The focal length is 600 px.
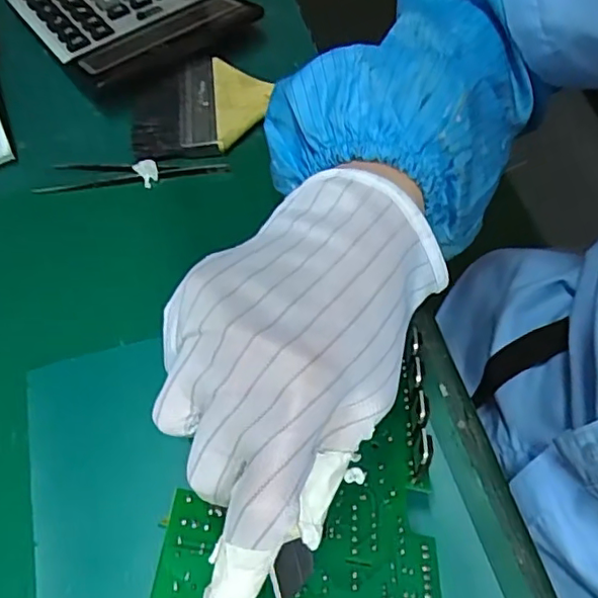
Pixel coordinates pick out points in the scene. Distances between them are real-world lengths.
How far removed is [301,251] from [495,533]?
0.608 feet

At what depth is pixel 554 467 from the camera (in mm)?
359

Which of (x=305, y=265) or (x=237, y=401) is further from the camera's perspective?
(x=305, y=265)

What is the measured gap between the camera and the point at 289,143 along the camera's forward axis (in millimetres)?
295

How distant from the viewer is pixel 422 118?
260 millimetres

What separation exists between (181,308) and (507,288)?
11.68 inches

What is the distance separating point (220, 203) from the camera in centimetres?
44.7

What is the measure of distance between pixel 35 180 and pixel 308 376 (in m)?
0.311

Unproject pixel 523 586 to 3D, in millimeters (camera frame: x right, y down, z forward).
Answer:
(112, 143, 294)

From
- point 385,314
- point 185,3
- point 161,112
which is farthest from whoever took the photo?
point 185,3

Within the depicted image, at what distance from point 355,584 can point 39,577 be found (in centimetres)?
16.2

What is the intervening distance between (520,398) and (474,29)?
0.230m

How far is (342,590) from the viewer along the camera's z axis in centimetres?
23.9

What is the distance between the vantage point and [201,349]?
0.219m

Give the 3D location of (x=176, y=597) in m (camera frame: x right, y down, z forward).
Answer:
(-0.045, 0.110, 0.222)

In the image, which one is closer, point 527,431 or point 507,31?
point 507,31

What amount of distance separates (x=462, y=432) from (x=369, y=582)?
0.115m

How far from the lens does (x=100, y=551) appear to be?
309 millimetres

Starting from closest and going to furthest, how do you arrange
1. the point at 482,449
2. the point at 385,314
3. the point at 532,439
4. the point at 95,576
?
the point at 385,314
the point at 95,576
the point at 482,449
the point at 532,439

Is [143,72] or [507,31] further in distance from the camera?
[143,72]

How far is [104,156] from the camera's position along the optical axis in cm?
43.0

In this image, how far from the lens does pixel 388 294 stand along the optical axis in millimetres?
235

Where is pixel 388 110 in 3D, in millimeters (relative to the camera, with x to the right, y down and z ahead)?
(38, -81, 261)
